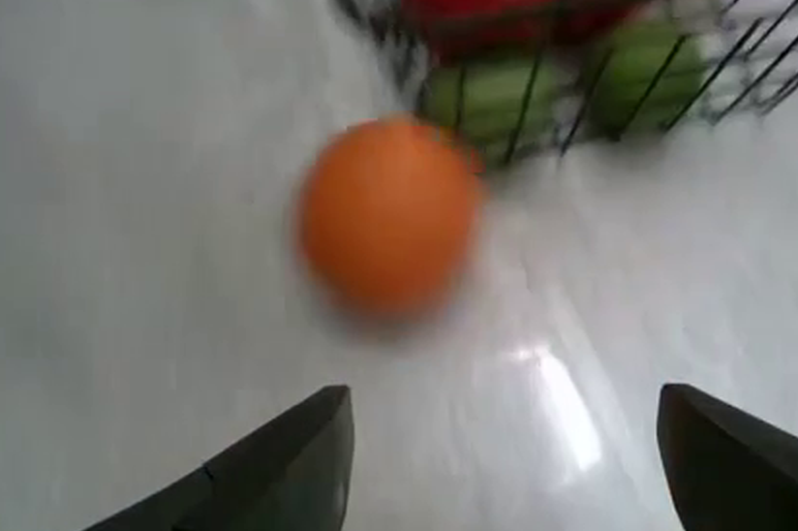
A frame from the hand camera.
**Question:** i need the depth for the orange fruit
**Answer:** 8.4 inches

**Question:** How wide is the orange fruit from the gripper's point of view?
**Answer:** 2.5 inches

